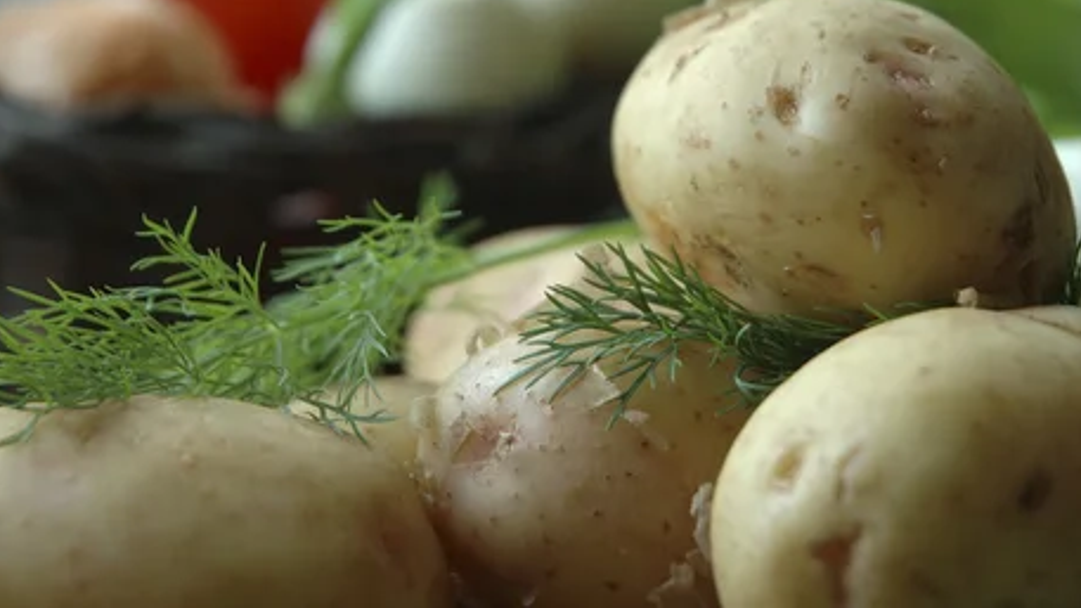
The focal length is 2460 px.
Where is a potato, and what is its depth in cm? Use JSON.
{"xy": [840, 157], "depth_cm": 32.8}
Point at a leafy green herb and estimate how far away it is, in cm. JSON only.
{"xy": [235, 320], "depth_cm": 35.9}
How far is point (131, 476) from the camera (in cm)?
31.6
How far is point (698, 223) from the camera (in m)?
0.338
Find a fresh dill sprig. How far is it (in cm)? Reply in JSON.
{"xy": [677, 320], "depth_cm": 33.9}
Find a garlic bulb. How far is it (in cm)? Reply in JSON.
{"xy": [450, 48], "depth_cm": 56.2}
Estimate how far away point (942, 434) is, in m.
0.301
